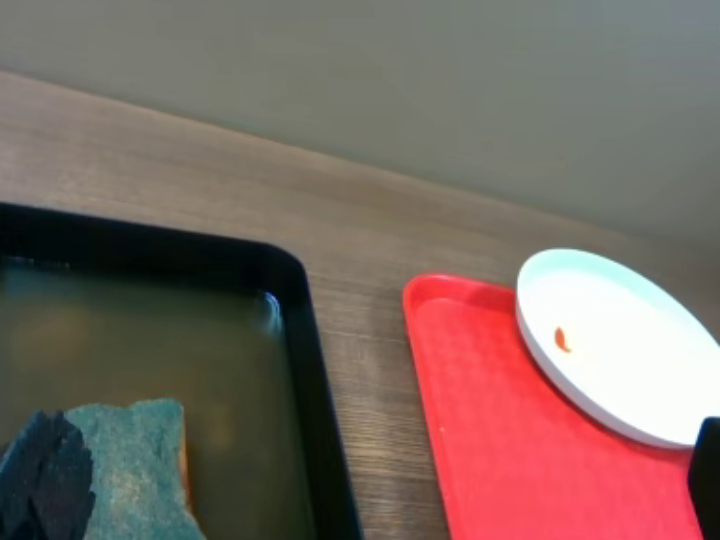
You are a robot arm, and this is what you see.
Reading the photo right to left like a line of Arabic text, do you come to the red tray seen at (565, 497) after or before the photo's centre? Before.
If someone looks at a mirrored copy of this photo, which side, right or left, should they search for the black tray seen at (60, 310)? Right.
